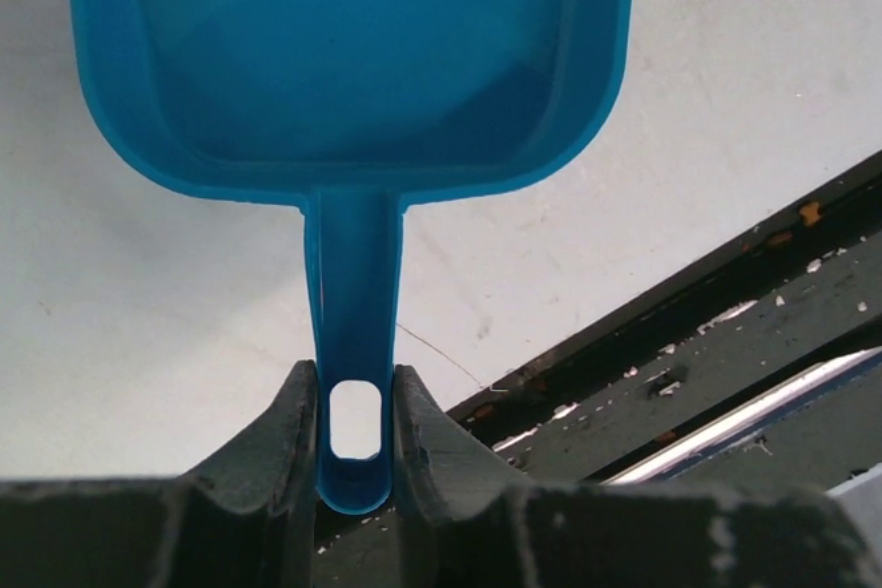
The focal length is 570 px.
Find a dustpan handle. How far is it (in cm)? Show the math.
Pixel: (353, 221)
Endpoints: (352, 190), (352, 514)
Size in pixels = 514 − 190 = 324 px
True size ≈ 7.4 cm
Distance from the camera = focal length × true size / size in pixels = 570 × 7.4 / 324 = 13.0 cm
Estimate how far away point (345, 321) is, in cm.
13.0
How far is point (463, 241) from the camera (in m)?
0.201
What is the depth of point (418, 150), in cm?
14.0
